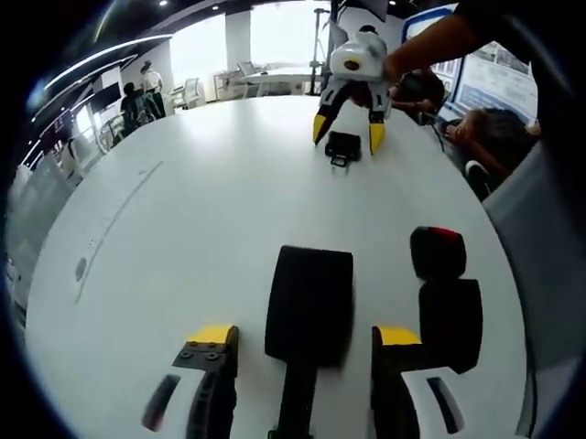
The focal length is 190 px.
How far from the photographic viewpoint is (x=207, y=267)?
5.93 inches

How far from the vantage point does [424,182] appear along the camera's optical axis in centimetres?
22.9

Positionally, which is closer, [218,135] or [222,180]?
[222,180]

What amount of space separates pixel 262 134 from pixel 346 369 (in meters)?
0.351

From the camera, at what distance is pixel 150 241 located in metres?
0.167

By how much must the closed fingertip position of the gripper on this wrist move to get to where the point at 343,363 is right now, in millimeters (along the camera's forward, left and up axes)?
(-9, -24, -28)

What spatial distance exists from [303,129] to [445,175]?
266mm

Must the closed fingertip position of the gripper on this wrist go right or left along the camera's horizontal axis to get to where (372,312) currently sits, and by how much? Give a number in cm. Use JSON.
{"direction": "right", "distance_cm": 4.8}

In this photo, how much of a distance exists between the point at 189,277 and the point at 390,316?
166 mm

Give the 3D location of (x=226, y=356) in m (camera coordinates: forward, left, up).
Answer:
(0.070, 0.034, -0.055)

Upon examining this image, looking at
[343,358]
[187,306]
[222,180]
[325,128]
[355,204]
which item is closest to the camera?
[343,358]

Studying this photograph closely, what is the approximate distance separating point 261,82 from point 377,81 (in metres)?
1.786

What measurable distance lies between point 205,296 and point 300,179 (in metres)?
0.161

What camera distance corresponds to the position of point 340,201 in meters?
0.198

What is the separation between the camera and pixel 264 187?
0.699 ft

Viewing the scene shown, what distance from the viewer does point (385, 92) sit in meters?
0.214

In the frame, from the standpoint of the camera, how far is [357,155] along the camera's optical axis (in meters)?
0.262

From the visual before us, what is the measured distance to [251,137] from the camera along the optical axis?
0.303 meters

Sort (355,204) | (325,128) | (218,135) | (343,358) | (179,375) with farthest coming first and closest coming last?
(218,135)
(325,128)
(355,204)
(343,358)
(179,375)

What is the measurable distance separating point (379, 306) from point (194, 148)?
371mm

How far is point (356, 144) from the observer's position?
240 millimetres

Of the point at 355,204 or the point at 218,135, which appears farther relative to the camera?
the point at 218,135

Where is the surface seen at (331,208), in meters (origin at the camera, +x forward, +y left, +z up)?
(0.192, -0.030, 0.026)

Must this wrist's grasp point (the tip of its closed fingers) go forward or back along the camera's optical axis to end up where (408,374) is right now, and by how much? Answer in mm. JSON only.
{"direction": "back", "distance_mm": 62}

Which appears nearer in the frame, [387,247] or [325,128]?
[387,247]

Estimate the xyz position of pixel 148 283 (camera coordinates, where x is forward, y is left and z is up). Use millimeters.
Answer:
(137, 146, -48)

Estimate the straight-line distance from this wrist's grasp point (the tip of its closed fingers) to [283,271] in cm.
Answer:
3.9
